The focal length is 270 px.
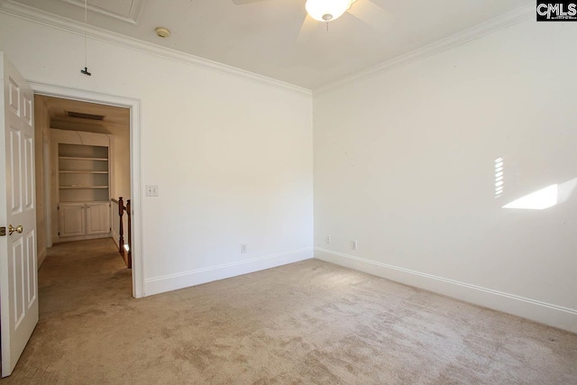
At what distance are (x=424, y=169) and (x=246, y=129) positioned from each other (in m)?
2.30

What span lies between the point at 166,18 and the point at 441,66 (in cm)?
282

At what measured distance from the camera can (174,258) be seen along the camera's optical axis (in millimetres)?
3145

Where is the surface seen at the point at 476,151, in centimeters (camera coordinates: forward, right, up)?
(270, 188, 41)

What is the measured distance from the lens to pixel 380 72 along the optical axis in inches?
137

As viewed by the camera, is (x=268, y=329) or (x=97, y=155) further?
(x=97, y=155)

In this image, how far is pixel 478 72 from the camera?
2666mm

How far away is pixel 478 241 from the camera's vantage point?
2699 mm

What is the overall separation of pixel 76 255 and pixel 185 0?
15.2 ft

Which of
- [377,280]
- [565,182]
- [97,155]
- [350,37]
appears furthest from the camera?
[97,155]

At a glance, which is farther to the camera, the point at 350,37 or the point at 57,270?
the point at 57,270

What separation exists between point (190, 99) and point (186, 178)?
952 mm

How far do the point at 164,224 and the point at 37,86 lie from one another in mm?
1683

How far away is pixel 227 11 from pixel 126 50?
48.9 inches

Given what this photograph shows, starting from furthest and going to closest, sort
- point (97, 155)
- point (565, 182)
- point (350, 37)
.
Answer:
point (97, 155), point (350, 37), point (565, 182)

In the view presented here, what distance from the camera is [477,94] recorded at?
2.67 m

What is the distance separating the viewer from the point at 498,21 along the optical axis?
2475 mm

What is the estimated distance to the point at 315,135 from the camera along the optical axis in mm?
4438

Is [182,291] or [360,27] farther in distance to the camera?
[182,291]

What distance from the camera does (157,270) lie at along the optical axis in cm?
303

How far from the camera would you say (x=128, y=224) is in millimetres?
3990

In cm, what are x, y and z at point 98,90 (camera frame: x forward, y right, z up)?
(267, -188, 101)

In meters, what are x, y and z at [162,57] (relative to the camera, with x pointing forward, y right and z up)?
(3.02, -1.41, 1.52)
